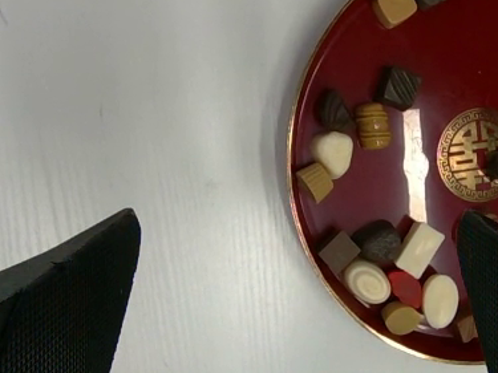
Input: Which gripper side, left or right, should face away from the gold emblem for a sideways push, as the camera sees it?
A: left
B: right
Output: A: left
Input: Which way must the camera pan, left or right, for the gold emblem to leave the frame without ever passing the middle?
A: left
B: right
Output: A: left
